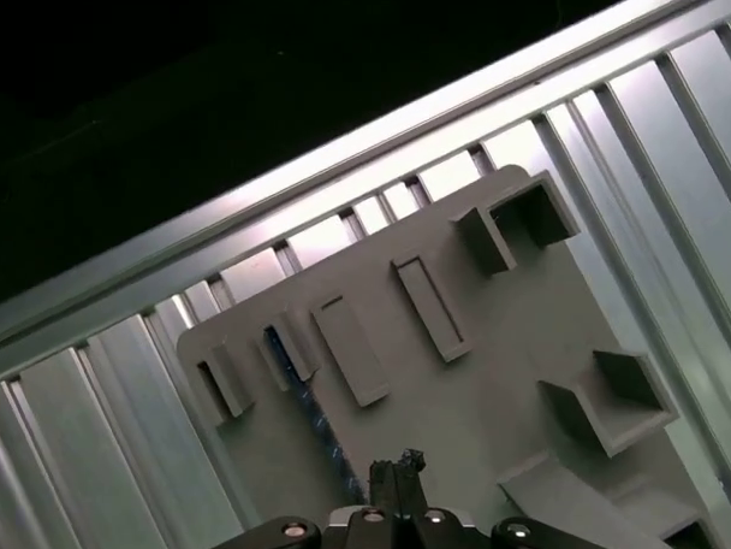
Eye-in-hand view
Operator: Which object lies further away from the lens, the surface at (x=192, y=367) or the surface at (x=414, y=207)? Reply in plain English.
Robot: From the camera's viewpoint, the farther of the surface at (x=192, y=367) and the surface at (x=414, y=207) is the surface at (x=414, y=207).
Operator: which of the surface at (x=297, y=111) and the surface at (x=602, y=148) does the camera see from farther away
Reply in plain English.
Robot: Between the surface at (x=297, y=111) and the surface at (x=602, y=148), the greater distance from the camera belongs to the surface at (x=297, y=111).
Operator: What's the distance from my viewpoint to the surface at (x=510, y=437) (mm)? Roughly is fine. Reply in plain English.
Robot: The depth at the surface at (x=510, y=437) is 246 mm.
